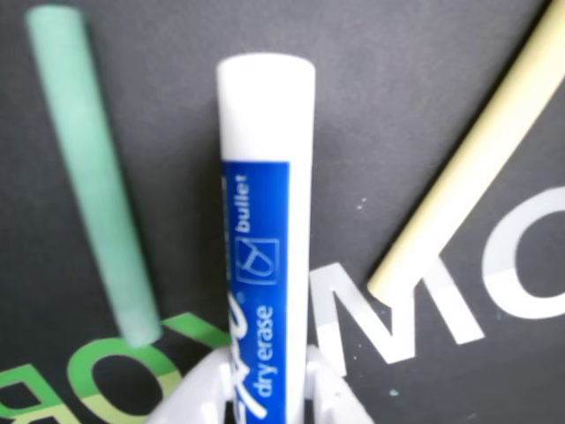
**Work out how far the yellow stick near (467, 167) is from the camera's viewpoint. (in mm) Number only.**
69

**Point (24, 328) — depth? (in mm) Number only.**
95

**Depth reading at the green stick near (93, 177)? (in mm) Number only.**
72

